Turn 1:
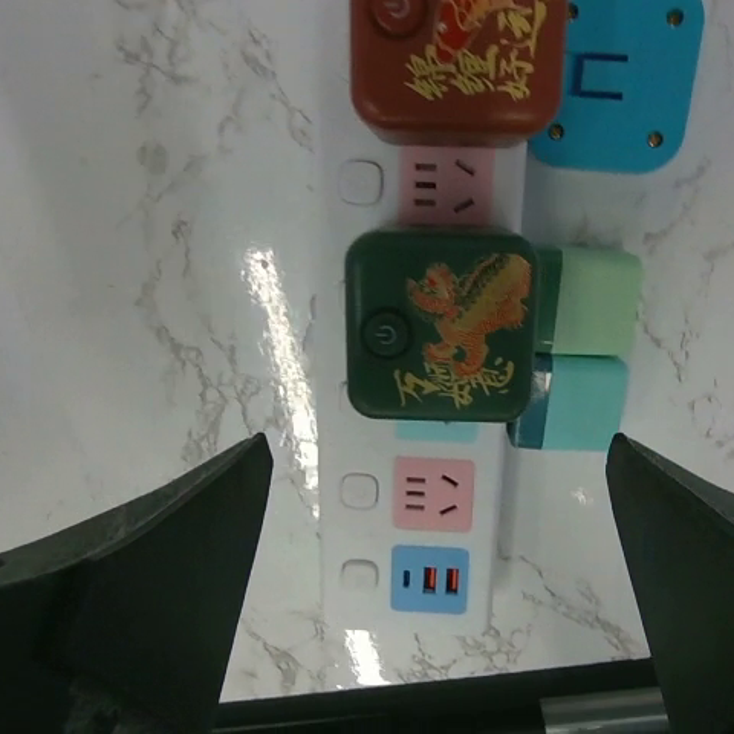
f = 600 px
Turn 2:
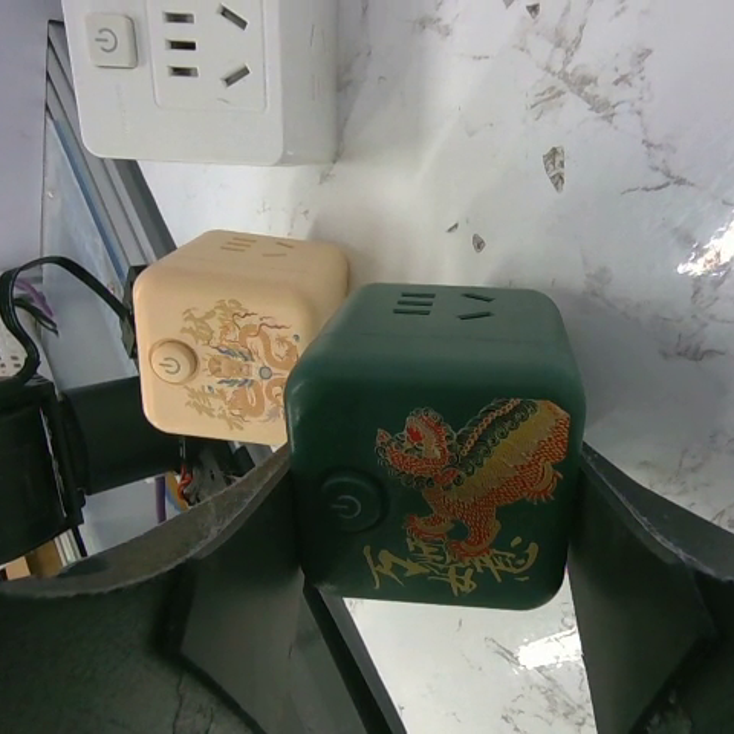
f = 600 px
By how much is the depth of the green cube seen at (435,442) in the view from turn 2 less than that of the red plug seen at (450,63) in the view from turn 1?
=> 4.4 cm
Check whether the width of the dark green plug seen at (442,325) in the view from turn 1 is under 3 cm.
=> nope
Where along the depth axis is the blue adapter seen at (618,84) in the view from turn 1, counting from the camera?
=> 21.2 cm
